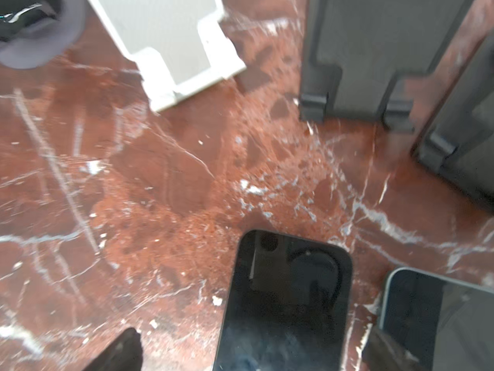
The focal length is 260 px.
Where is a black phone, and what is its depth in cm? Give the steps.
Position in the image: (276, 364)
Edges: (222, 324), (342, 347)
Size in pixels = √((342 − 222)² + (347 − 324)²) = 122 px
True size ≈ 7.2 cm
Depth = focal length × true size ÷ size in pixels = 260 × 7.2 ÷ 122 = 15.3 cm
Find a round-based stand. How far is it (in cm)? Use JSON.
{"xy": [43, 41], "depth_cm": 21.0}
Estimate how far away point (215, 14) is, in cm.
16.0
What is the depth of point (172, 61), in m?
0.170
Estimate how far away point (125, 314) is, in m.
0.169
